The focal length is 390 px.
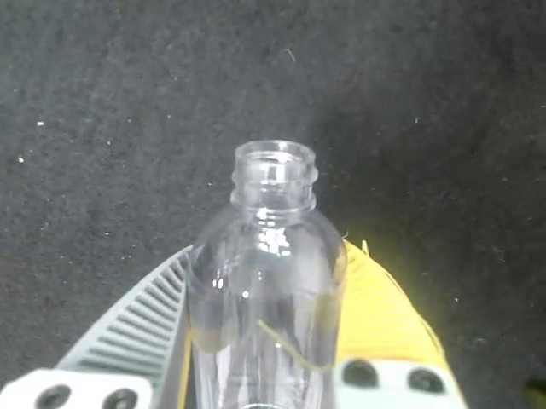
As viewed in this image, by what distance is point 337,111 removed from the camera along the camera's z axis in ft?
0.419

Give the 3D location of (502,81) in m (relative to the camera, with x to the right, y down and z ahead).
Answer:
(0.075, -0.037, 0.122)

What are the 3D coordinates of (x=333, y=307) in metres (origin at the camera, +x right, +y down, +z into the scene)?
(0.018, 0.028, 0.100)

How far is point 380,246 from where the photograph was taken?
0.475ft

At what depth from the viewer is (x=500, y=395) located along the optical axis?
0.169 metres

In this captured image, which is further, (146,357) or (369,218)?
(369,218)

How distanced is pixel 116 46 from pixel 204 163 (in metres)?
0.046

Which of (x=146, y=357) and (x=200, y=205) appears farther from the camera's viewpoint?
(x=200, y=205)

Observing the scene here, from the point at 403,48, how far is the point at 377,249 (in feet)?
0.229

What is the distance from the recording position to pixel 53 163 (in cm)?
13.8

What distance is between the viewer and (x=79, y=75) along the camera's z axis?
0.127 metres

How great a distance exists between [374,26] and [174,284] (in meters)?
0.096

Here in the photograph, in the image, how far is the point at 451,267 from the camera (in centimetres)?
14.7

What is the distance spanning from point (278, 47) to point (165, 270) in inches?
2.98

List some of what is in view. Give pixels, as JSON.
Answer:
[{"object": "clear colourless plastic bottle", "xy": [265, 290]}]

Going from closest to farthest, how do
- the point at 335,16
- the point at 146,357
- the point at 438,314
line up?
the point at 146,357, the point at 335,16, the point at 438,314

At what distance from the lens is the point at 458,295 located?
0.496 ft

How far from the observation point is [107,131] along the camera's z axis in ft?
0.437
